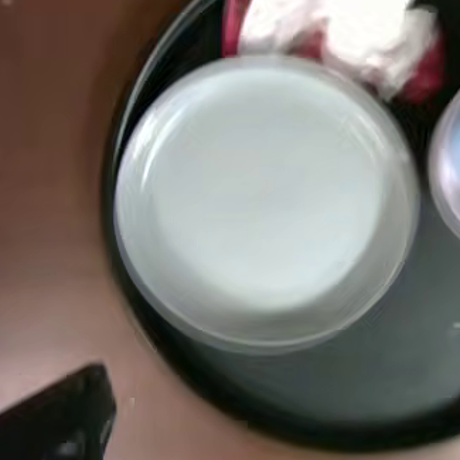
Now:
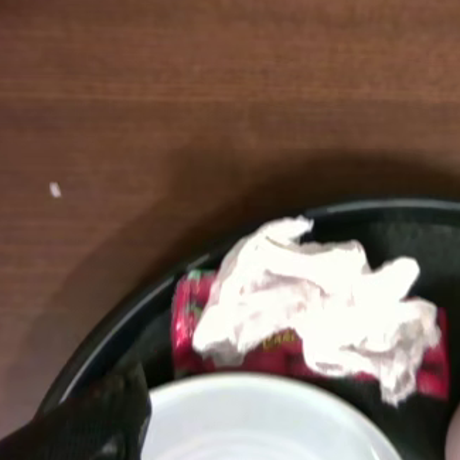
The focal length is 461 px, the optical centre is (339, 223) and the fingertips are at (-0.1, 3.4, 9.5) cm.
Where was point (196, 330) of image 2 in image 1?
[243, 21]
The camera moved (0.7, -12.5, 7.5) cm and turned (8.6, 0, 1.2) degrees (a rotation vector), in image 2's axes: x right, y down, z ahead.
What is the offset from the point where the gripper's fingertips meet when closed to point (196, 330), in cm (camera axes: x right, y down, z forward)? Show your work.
Match in image 1: (243, 21)
Lens distortion: small
With the camera's turn undone = (243, 21) rotated by (-8.6, 0, -1.2) degrees = (245, 101)
Disparity in y = 101 - 330 = -229 px
Pixels from centre = 101 - 223 = -122 px
Depth = (focal length · move down - pixels from centre · move ahead) / disparity = (461 · (-12.5) - (-122) · 7.5) / (-229) = (-5762.5 - (-915)) / (-229) = -4847.5 / (-229) = 21.2 cm
Right of the camera = (x - centre x) · depth / focal length = (196 - 339) · 21.2 / 461 = -6.6 cm
Down from the camera = (y - centre y) · depth / focal length = (330 - 223) · 21.2 / 461 = 4.9 cm
From the fingertips = (right, down, depth) - fingertips = (-6.6, 4.9, 21.2) - (-0.1, 3.4, 9.5) = (-6.5, 1.5, 11.7) cm
Would closing now pinch that exact spot? no
